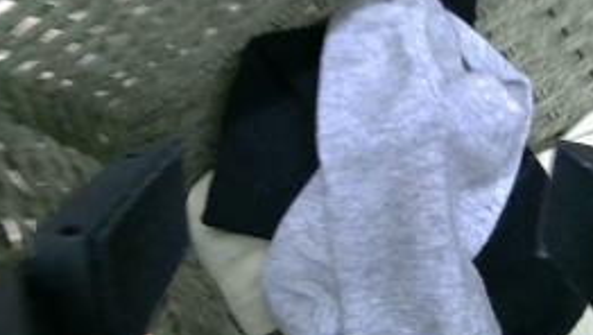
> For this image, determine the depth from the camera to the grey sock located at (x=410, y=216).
~14.8 cm.
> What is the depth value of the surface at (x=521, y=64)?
~20.2 cm.
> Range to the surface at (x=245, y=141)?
~19.2 cm.
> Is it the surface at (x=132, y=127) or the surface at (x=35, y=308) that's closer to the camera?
The surface at (x=35, y=308).
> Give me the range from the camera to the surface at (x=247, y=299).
~19.9 cm.
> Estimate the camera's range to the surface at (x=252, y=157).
~19.1 cm.
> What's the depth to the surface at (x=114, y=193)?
~8.4 cm.
